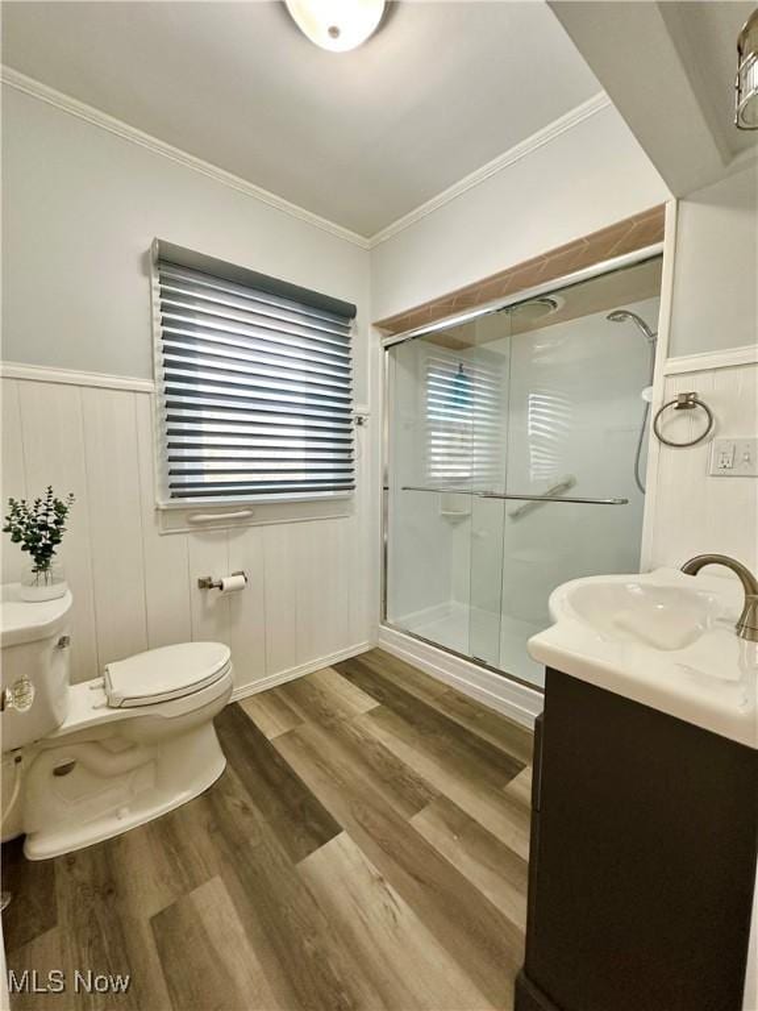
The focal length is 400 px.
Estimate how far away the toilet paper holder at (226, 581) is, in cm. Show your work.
Edge pixels: (198, 587), (247, 579)
Real span ≈ 22.8 cm
Span in the image = √((247 - 198)² + (587 - 579)²) = 50 px
Distance = focal length · real span / span in the image = 400 · 22.8 / 50 = 182.4 cm
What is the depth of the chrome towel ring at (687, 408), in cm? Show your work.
Edge pixels: (652, 420), (715, 420)
Real span ≈ 19.9 cm
Span in the image = 715 - 652 = 63 px
Distance = focal length · real span / span in the image = 400 · 19.9 / 63 = 126.3 cm
